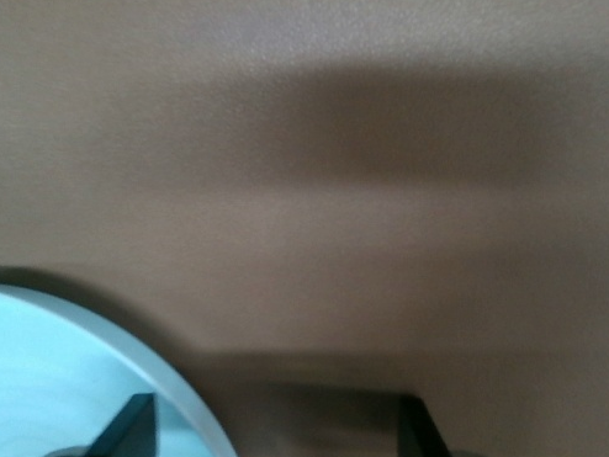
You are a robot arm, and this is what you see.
camera range to the surface at [603, 110] (cm)	11.3
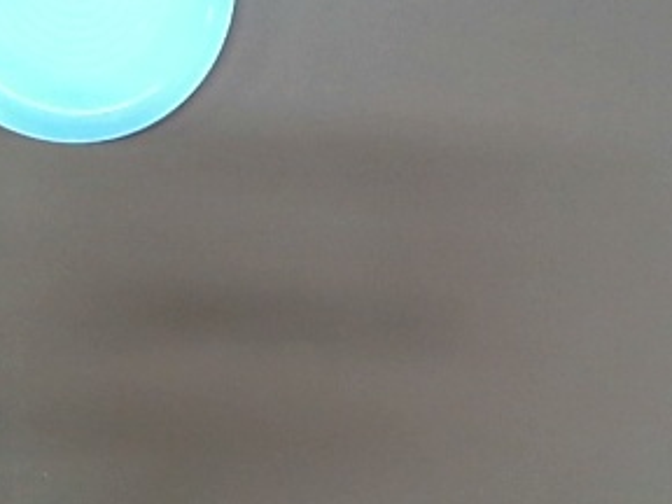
camera range to the surface at [337, 437] (cm)	60.7
